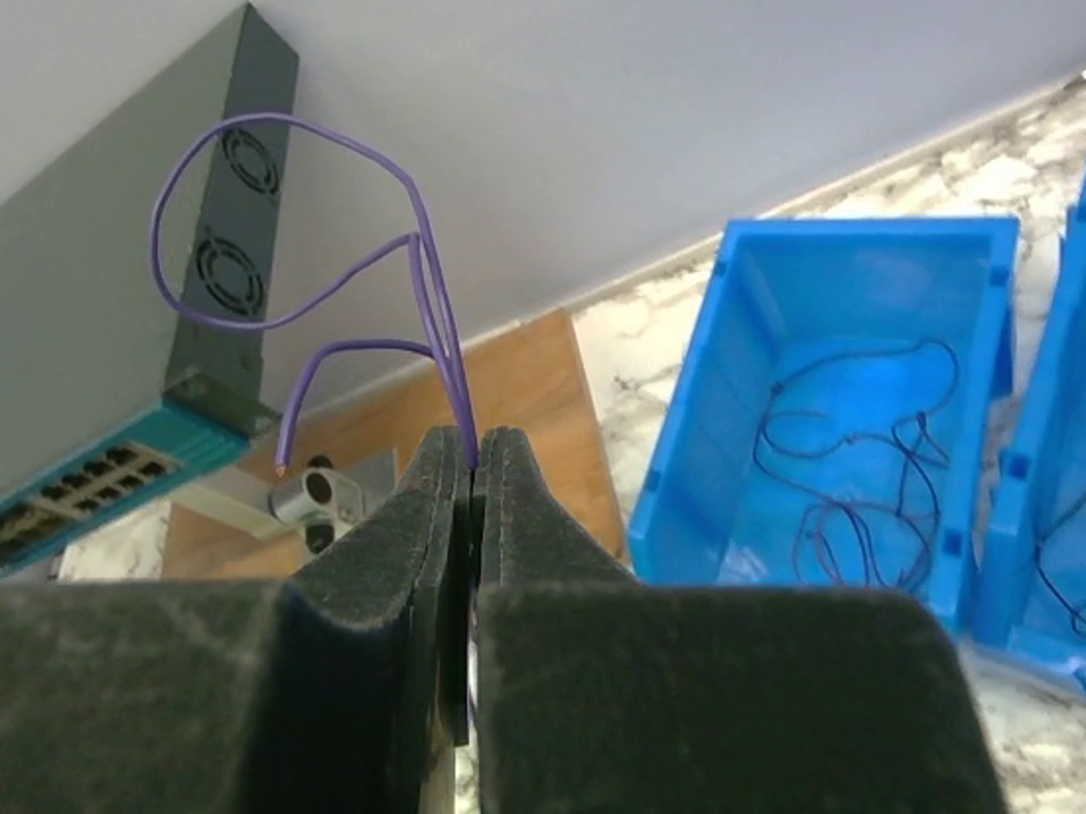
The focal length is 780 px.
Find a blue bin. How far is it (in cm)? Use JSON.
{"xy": [816, 460], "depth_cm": 47.7}
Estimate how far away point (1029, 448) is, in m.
0.325
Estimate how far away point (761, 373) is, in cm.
50.3
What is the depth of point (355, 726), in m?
0.052
